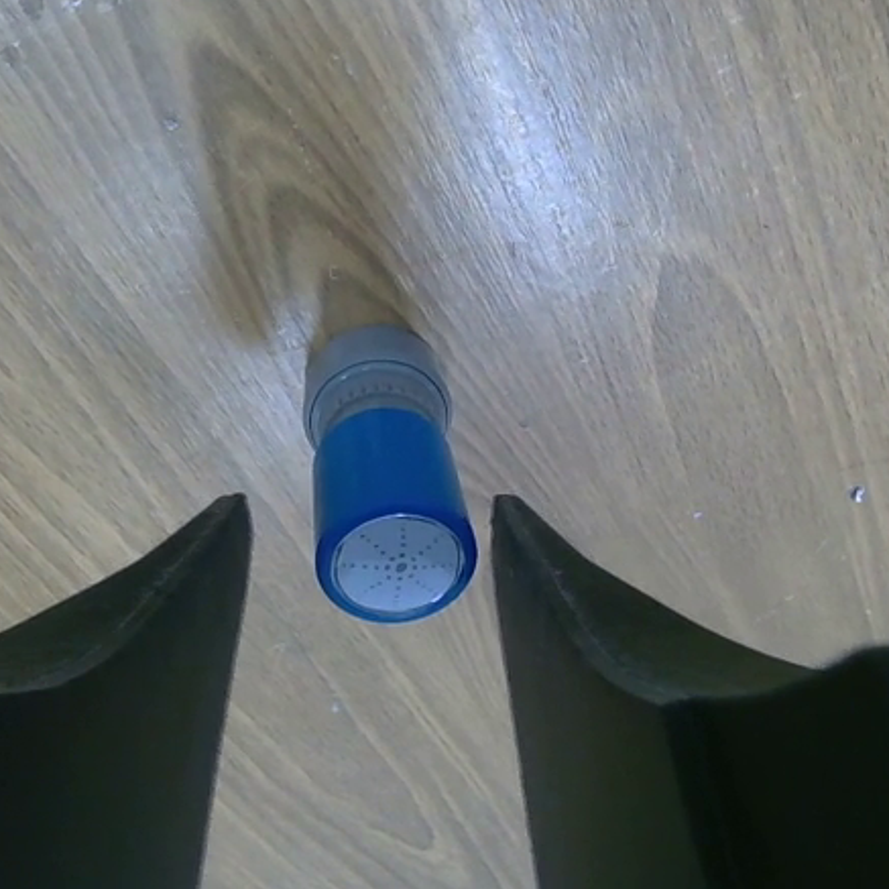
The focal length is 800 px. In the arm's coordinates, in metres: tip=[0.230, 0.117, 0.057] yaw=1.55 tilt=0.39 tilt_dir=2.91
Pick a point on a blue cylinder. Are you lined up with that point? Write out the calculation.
Blue cylinder: at (391, 511)
Spot straight below the gripper: (367, 514)
Error right in the image: about 0.003 m
Error up in the image: about 0.012 m
Image right, in the arm's axes = (cos(yaw), sin(yaw)) = (cos(1.55), sin(1.55)) = (0.021, 1.000)
Image up, in the arm's axes = (-sin(yaw), cos(yaw)) = (-1.000, 0.021)
Move = error right * image right + error up * image up = 0.003 * (0.021, 1.000) + 0.012 * (-1.000, 0.021) = (-0.012, 0.003) m
New position = tip + move = (0.230, 0.117) + (-0.012, 0.003) = (0.218, 0.120) m
Distance to move = sqrt((-0.012)^2 + 0.003^2) = 0.012 m
Lined up (within 0.02 m)? 0.012 < 0.02, so yes
